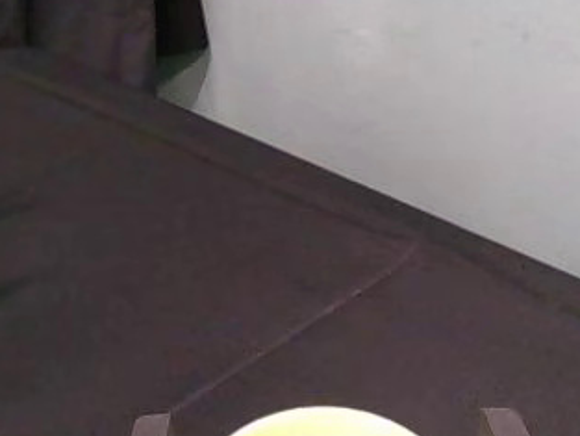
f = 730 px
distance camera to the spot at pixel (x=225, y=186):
527 millimeters.
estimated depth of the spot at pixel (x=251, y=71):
1017 millimeters.
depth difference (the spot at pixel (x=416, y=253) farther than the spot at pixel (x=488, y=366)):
90 millimeters.
